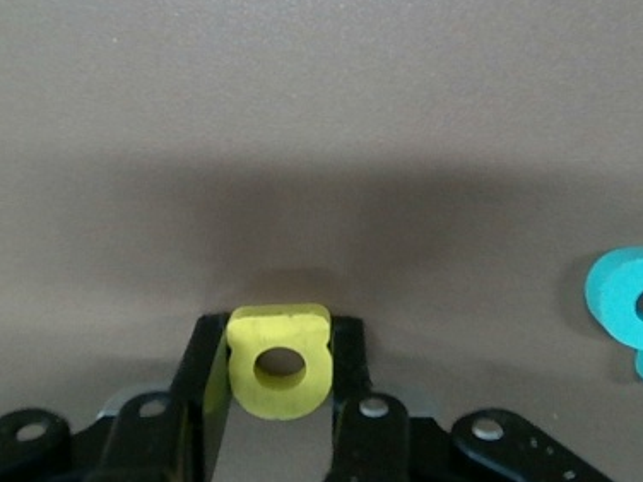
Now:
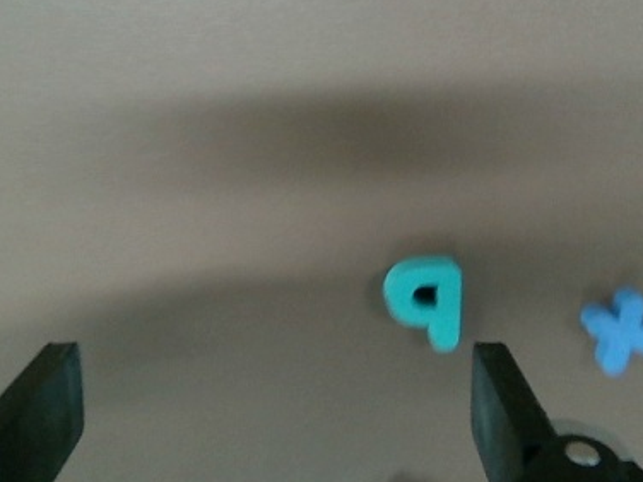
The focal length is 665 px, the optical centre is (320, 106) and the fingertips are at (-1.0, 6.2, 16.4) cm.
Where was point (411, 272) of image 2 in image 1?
[640, 265]
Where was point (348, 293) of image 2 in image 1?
[525, 277]
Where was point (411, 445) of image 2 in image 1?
out of view
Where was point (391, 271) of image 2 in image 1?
[605, 257]
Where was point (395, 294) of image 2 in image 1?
[611, 293]
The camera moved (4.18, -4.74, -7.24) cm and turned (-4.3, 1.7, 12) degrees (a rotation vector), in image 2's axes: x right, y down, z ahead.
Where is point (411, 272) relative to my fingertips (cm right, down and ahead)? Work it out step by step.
Match in image 1: (640, 265)
Lens distortion: small
With the camera's turn undone = (640, 265) rotated by (4.3, -1.7, -12) degrees = (633, 146)
Parallax in x = 633 − 411 = 222 px
Pixels from centre = 633 − 320 = 313 px
Depth = (focal length × move right − pixels from centre × move ahead) ÷ parallax = (665 × 4.18 − 313 × (-7.24)) ÷ 222 = (2779.7 − (-2266.12)) ÷ 222 = 5045.82 ÷ 222 = 22.7 cm
Right of the camera = (x − centre x) × depth ÷ focal length = (411 − 320) × 22.7 ÷ 665 = 3.1 cm
Down from the camera = (y − centre y) × depth ÷ focal length = (272 − 106) × 22.7 ÷ 665 = 5.7 cm
From the fingertips = (right, down, depth) − fingertips = (3.1, 5.7, 22.7) − (-1.0, 6.2, 16.4) = (4.1, -0.5, 6.3) cm
Would the fingertips close on that exact spot? no
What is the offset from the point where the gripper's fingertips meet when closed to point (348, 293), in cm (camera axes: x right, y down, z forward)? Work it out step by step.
Match in image 1: (525, 277)
Lens distortion: small
With the camera's turn undone = (525, 277) rotated by (4.3, -1.7, -12) degrees = (526, 181)
Parallax in x = 526 − 348 = 178 px
Pixels from centre = 526 − 320 = 206 px
Depth = (focal length × move right − pixels from centre × move ahead) ÷ parallax = (665 × 4.18 − 206 × (-7.24)) ÷ 178 = (2779.7 − (-1491.44)) ÷ 178 = 4271.14 ÷ 178 = 24.0 cm
Right of the camera = (x − centre x) × depth ÷ focal length = (348 − 320) × 24.0 ÷ 665 = 1.0 cm
Down from the camera = (y − centre y) × depth ÷ focal length = (293 − 106) × 24.0 ÷ 665 = 6.7 cm
From the fingertips = (right, down, depth) − fingertips = (1.0, 6.7, 24.0) − (-1.0, 6.2, 16.4) = (2.0, 0.5, 7.6) cm
Would the fingertips close on that exact spot? no
